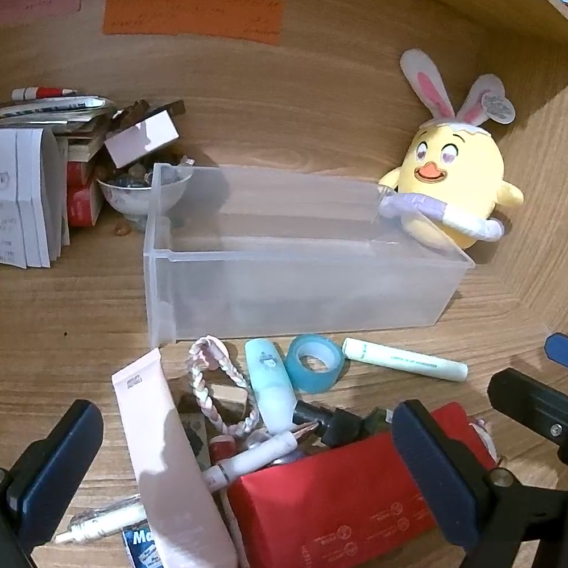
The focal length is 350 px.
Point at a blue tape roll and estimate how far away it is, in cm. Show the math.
Location: (309, 345)
Edges: (287, 354), (339, 373)
Apparent size = sqrt((339 - 287)^2 + (373 - 354)^2) = 55 px
Physical size ≈ 3.7 cm
Distance = focal length * physical size / apparent size = 350 * 3.7 / 55 = 23.5 cm
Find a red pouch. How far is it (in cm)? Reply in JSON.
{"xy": [322, 514], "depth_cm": 12.3}
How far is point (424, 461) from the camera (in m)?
0.08
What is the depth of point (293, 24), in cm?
31.6
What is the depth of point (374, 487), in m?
0.13
